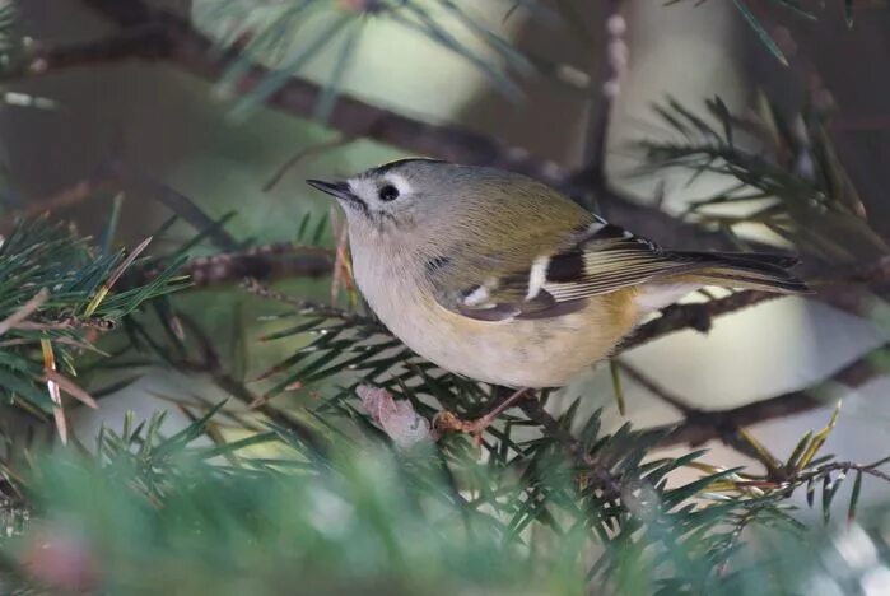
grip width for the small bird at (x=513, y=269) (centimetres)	3.5
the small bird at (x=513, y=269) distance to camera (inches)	11.2
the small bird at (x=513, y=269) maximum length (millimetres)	87
